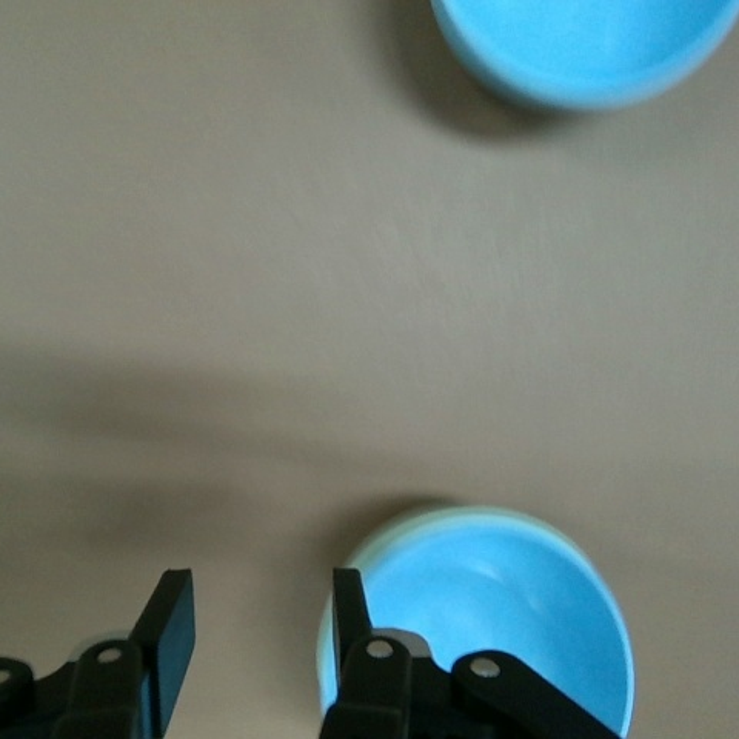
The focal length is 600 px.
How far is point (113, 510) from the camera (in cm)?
30.6
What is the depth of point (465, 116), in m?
0.287
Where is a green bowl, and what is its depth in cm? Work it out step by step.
Position in the image: (450, 516)
Endpoints: (361, 545), (630, 646)
Size in pixels = sqrt((630 - 361)**2 + (646 - 545)**2) = 287 px
True size ~ 13.1 cm
Distance from the camera = focal length * true size / size in pixels = 600 * 13.1 / 287 = 27.4 cm
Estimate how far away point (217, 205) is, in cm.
28.8
